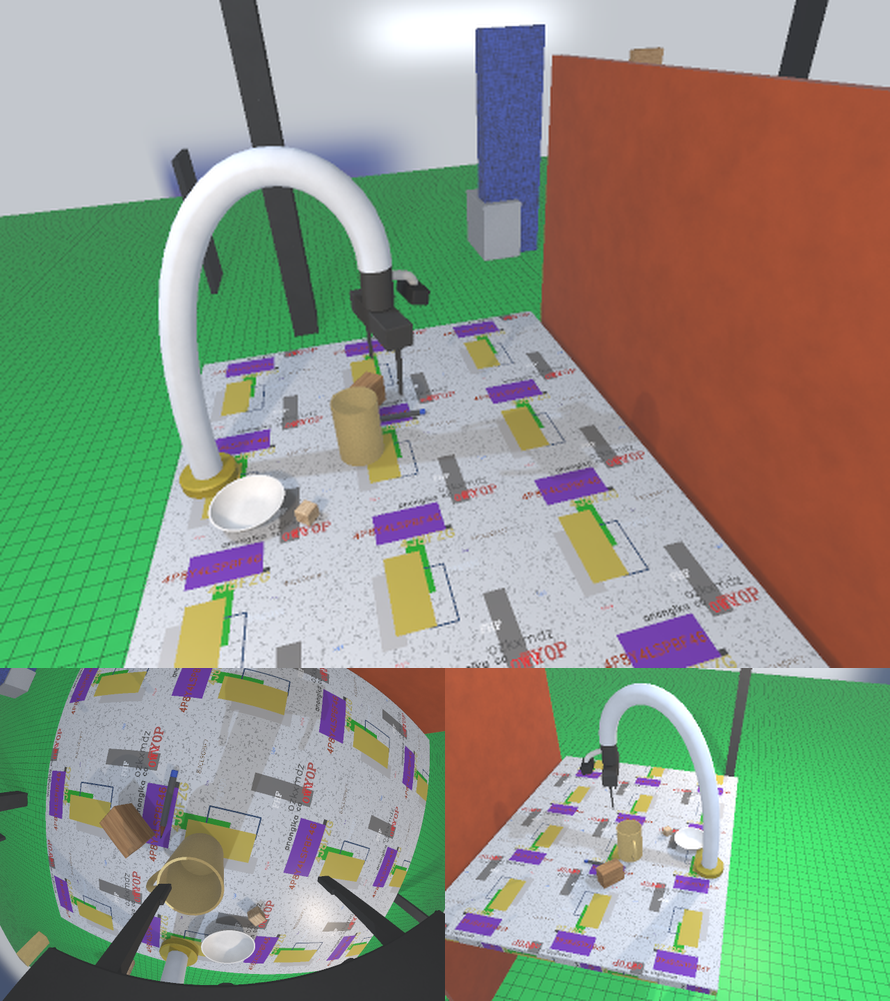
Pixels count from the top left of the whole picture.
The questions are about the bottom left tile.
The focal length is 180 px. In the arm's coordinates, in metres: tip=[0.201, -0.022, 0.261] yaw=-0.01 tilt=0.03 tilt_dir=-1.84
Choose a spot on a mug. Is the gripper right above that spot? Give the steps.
Mug: at (193, 875)
Spot straight below the gripper: (232, 829)
Error right in the image ≈ -0.067 m
Error up in the image ≈ -0.075 m
Image right, in the arm's axes = (cos(yaw), sin(yaw)) = (cos(-0.01), sin(-0.01)) = (1.000, -0.010)
Image up, in the arm's axes = (-sin(yaw), cos(yaw)) = (0.010, 1.000)
Move = error right × image right + error up × image up = -0.067 × (1.000, -0.010) + (-0.075) × (0.010, 1.000) = (-0.068, -0.074) m
Goal = tip + move = (0.201, -0.022) + (-0.068, -0.074) = (0.133, -0.096) m
Distance to move = √((-0.068)² + (-0.074)²) = 0.100 m
Lined up (within 0.02 m)? 0.100 ≥ 0.02, so no
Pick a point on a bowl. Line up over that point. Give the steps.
Bowl: at (228, 946)
Spot straight below the gripper: (232, 829)
Error right in the image ≈ -0.010 m
Error up in the image ≈ -0.261 m
Image right, in the arm's axes = (cos(yaw), sin(yaw)) = (cos(-0.01), sin(-0.01)) = (1.000, -0.010)
Image up, in the arm's axes = (-sin(yaw), cos(yaw)) = (0.010, 1.000)
Move = error right × image right + error up × image up = -0.010 × (1.000, -0.010) + (-0.261) × (0.010, 1.000) = (-0.013, -0.261) m
Goal = tip + move = (0.201, -0.022) + (-0.013, -0.261) = (0.188, -0.283) m
Distance to move = √((-0.013)² + (-0.261)²) = 0.261 m
Lined up before the move (within 0.02 m)? 0.261 ≥ 0.02, so no
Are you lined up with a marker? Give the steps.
Marker: at (168, 800)
Spot straight below the gripper: (232, 829)
Error right in the image ≈ -0.100 m
Error up in the image ≈ 0.052 m
Image right, in the arm's axes = (cos(yaw), sin(yaw)) = (cos(-0.01), sin(-0.01)) = (1.000, -0.010)
Image up, in the arm's axes = (-sin(yaw), cos(yaw)) = (0.010, 1.000)
Move = error right × image right + error up × image up = -0.100 × (1.000, -0.010) + 0.052 × (0.010, 1.000) = (-0.099, 0.053) m
Goal = tip + move = (0.201, -0.022) + (-0.099, 0.053) = (0.102, 0.031) m
Distance to move = √((-0.099)² + 0.053²) = 0.112 m
Lined up (within 0.02 m)? 0.112 ≥ 0.02, so no
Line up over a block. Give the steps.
Block: at (126, 828)
Spot straight below the gripper: (232, 829)
Error right in the image ≈ -0.151 m
Error up in the image ≈ 0.019 m
Image right, in the arm's axes = (cos(yaw), sin(yaw)) = (cos(-0.01), sin(-0.01)) = (1.000, -0.010)
Image up, in the arm's axes = (-sin(yaw), cos(yaw)) = (0.010, 1.000)
Move = error right × image right + error up × image up = -0.151 × (1.000, -0.010) + 0.019 × (0.010, 1.000) = (-0.151, 0.021) m
Goal = tip + move = (0.201, -0.022) + (-0.151, 0.021) = (0.050, -0.001) m
Distance to move = √((-0.151)² + 0.021²) = 0.152 m
Lined up before the move (within 0.02 m)? 0.152 ≥ 0.02, so no
